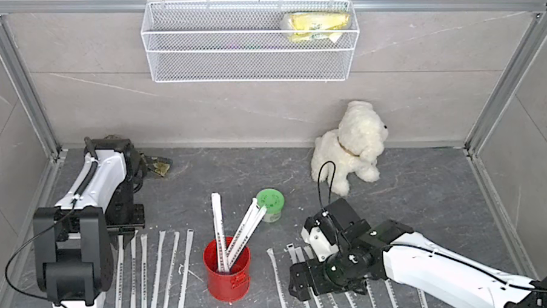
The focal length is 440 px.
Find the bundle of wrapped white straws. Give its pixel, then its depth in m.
(226, 254), 0.911 m
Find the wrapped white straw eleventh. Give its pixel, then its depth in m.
(155, 285), 0.962 m
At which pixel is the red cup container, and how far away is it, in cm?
(228, 287), 88.5 cm
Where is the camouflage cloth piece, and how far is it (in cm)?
(161, 167), 116.5 cm
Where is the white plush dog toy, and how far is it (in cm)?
(354, 147), 101.7 cm
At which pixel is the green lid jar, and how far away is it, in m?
(273, 199), 1.053 m
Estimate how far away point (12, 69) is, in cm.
104.0
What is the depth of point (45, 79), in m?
1.11
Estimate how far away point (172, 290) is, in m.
0.96
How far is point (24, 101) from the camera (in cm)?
111.4
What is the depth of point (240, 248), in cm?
90.0
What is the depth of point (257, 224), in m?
0.87
